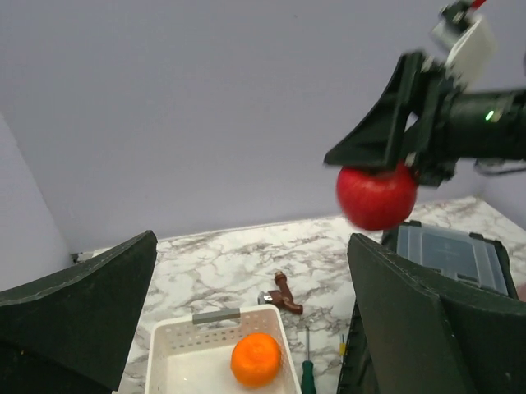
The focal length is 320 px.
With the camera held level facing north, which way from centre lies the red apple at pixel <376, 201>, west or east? East
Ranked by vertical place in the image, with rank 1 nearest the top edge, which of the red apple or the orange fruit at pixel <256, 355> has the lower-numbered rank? The red apple
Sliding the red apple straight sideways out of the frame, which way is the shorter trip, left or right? Right
